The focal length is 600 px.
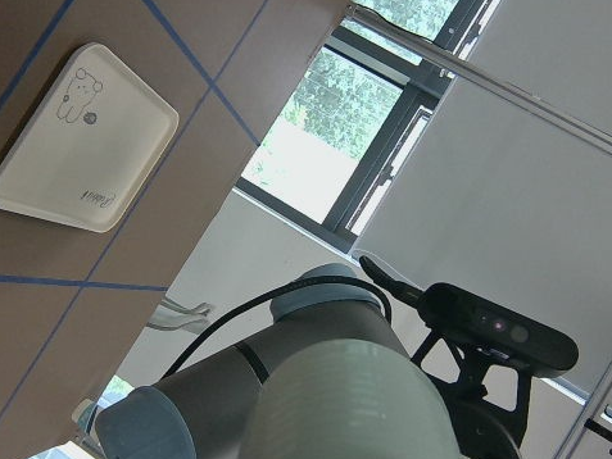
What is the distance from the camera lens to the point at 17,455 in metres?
1.138

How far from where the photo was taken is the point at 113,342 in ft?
4.118

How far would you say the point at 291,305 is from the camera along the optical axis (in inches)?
19.08

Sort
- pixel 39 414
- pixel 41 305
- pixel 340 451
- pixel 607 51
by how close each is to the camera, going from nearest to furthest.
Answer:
pixel 340 451, pixel 41 305, pixel 39 414, pixel 607 51

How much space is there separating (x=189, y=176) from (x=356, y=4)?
1.959 ft

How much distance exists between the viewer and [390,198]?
7.894ft

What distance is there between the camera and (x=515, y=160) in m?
2.312

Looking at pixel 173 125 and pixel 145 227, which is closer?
pixel 173 125

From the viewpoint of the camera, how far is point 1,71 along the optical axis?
1.921ft

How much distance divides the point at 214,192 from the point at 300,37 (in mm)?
375

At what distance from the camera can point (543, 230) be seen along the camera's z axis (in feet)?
7.446

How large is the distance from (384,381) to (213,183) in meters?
1.129

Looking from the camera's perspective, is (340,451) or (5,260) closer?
(340,451)

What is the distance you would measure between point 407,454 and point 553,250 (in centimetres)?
231.4

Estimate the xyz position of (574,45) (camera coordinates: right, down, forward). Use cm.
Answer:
(107.0, -73.5, 236.8)

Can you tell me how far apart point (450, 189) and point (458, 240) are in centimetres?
20.5

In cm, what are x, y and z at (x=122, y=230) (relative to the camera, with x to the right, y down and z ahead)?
(-31.0, 0.1, 100.4)

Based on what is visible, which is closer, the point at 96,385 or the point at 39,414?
the point at 39,414

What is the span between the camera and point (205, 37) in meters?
0.896

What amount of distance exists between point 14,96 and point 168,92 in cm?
29.5

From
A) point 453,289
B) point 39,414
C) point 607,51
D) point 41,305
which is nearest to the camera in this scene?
point 453,289

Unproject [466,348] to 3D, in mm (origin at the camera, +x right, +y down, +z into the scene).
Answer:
(95, 70, 353)

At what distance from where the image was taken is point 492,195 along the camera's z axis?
7.611 feet
